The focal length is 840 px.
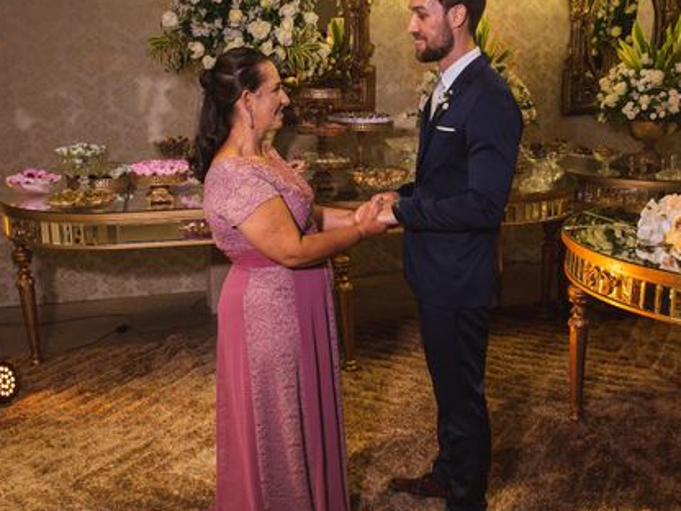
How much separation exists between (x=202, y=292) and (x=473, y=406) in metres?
3.91

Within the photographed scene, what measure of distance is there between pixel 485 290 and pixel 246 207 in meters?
0.89

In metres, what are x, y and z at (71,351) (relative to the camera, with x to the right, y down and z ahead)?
(-1.70, 0.61, 5.38)

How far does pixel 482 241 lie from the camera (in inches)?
114

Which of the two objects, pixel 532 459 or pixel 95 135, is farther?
pixel 95 135

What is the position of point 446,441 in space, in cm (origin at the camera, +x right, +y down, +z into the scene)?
(42, 73, 329)

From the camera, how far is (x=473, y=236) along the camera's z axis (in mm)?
2874

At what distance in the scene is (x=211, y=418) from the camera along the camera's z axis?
4.39 metres

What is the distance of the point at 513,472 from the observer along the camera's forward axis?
378cm

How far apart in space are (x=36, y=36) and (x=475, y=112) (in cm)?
414

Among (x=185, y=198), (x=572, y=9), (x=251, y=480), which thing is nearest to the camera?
(x=251, y=480)

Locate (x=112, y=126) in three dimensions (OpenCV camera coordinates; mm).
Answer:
(-1637, -922, 6121)

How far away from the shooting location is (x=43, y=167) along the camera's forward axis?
237 inches

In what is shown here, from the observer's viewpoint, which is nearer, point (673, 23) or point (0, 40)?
point (0, 40)

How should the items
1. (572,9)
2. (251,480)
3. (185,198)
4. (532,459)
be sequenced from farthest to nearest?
(572,9) → (185,198) → (532,459) → (251,480)

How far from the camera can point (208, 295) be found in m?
6.27

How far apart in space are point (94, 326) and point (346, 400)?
2.19 meters

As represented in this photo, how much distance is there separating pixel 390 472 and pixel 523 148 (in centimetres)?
302

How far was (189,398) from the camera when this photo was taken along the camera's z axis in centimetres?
464

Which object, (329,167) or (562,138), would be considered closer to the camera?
(329,167)

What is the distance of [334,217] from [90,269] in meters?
3.67

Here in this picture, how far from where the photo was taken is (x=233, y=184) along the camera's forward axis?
2.68 meters

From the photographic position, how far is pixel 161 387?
4.80 metres
